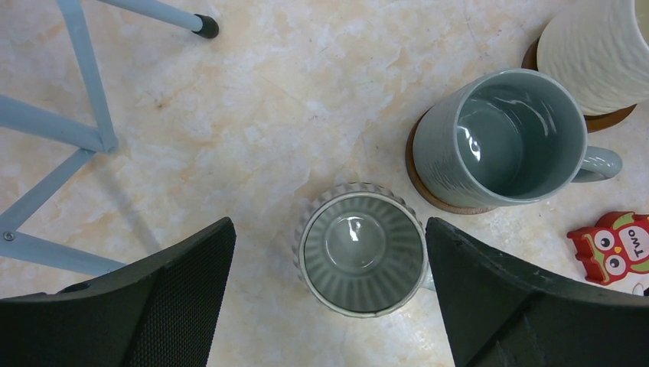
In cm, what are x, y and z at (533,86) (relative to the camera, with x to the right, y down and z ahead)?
(14.2, -6.8, 22.9)

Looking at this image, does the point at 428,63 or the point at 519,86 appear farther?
the point at 428,63

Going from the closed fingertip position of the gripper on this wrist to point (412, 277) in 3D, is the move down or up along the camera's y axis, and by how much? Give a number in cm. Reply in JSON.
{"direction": "down", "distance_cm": 4.8}

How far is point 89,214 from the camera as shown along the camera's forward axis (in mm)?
309

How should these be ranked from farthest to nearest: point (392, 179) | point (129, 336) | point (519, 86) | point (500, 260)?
point (392, 179) → point (519, 86) → point (500, 260) → point (129, 336)

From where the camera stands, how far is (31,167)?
31.2 centimetres

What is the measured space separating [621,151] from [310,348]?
1.137 ft

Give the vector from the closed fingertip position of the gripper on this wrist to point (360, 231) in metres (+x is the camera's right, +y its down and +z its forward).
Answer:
(0.027, 0.023, 0.144)

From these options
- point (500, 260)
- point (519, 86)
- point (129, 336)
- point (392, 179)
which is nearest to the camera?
point (129, 336)

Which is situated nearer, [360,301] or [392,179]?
[360,301]

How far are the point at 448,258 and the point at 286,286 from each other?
21.0 centimetres

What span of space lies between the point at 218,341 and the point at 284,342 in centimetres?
6.0

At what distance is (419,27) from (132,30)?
28.5 cm

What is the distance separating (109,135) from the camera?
0.276m

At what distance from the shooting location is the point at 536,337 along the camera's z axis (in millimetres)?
71

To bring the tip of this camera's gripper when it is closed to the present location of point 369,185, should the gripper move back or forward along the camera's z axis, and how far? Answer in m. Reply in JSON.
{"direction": "forward", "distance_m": 0.093}

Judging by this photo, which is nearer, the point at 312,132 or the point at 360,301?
the point at 360,301

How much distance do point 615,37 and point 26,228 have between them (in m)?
0.513

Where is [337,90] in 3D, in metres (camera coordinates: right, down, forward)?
(0.008, -0.089, 0.318)

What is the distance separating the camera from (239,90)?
319 mm

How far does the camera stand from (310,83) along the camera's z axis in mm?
319

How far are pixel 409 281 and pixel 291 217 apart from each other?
0.123m

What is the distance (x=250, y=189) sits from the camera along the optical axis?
0.310 meters

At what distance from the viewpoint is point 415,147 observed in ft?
0.951

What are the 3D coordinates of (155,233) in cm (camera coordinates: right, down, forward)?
(-16.3, 4.7, 30.7)

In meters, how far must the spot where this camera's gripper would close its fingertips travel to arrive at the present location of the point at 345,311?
0.097

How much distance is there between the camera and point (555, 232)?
1.004 ft
